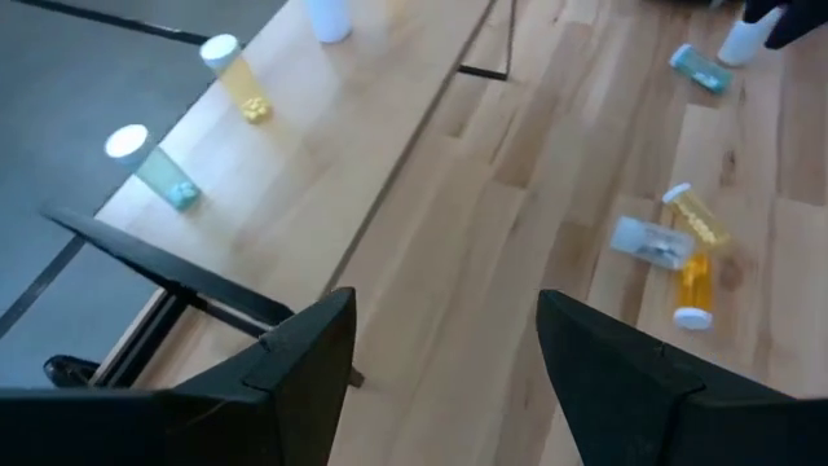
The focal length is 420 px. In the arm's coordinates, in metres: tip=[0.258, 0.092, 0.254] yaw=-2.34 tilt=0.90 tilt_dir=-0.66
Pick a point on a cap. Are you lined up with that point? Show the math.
Cap: at (691, 319)
Spot straight below the gripper: (476, 432)
Error right in the picture ≈ 0.181 m
Error up in the picture ≈ 0.079 m
Picture right, in the arm's axes = (cos(yaw), sin(yaw)) = (cos(-2.34), sin(-2.34)) = (-0.696, -0.718)
Picture up, in the arm's axes = (-sin(yaw), cos(yaw)) = (0.718, -0.696)
Move = error right · picture right + error up · picture up = 0.181 · (-0.696, -0.718) + 0.079 · (0.718, -0.696) = (-0.069, -0.185) m
New position = tip + move = (0.258, 0.092) + (-0.069, -0.185) = (0.189, -0.093) m
Length of the move = √((-0.069)² + (-0.185)²) = 0.197 m
Lined up (within 0.02 m)? 0.197 ≥ 0.02, so no
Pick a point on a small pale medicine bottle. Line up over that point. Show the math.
Small pale medicine bottle: at (223, 57)
Spot straight below the gripper: (476, 432)
Error right in the picture ≈ -0.151 m
Error up in the picture ≈ 0.210 m
Picture right, in the arm's axes = (cos(yaw), sin(yaw)) = (cos(-2.34), sin(-2.34)) = (-0.696, -0.718)
Picture up, in the arm's axes = (-sin(yaw), cos(yaw)) = (0.718, -0.696)
Move = error right · picture right + error up · picture up = -0.151 · (-0.696, -0.718) + 0.210 · (0.718, -0.696) = (0.256, -0.038) m
New position = tip + move = (0.258, 0.092) + (0.256, -0.038) = (0.514, 0.054) m
Length of the move = √(0.256² + (-0.038)²) = 0.259 m
Lined up before moving (within 0.02 m)? 0.259 ≥ 0.02, so no
